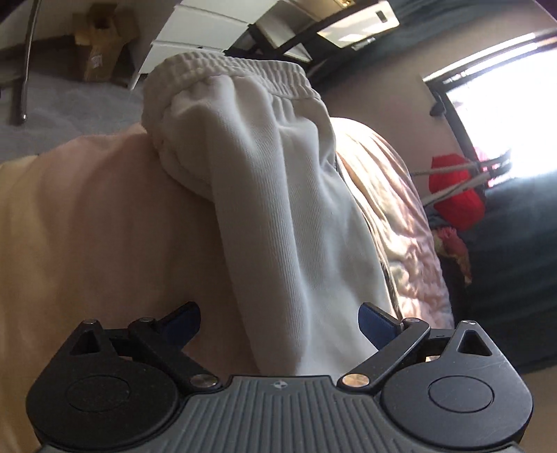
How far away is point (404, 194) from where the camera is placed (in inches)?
21.72

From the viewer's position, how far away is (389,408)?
4.7cm

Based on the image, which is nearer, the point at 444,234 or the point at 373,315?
the point at 373,315

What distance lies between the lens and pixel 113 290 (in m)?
0.124

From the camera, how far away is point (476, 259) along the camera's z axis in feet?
4.463

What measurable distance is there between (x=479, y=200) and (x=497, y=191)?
283 millimetres

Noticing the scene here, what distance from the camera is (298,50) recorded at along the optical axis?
1132 millimetres

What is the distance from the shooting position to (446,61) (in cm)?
110.3

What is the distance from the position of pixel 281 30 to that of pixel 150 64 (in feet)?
2.537

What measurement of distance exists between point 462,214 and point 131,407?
147.9 centimetres

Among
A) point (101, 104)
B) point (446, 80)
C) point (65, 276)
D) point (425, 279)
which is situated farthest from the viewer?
point (446, 80)

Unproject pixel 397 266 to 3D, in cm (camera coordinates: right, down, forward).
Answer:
(20.8, 4.4, 43.5)

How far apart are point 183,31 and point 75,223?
896mm

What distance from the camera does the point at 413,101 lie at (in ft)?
4.388

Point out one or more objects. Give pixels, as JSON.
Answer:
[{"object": "sweatpants", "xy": [279, 195]}]

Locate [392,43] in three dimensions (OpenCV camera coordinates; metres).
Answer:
(0.706, -1.265, 1.174)

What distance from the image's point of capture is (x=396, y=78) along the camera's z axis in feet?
4.361

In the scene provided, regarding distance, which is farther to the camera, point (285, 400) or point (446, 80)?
point (446, 80)
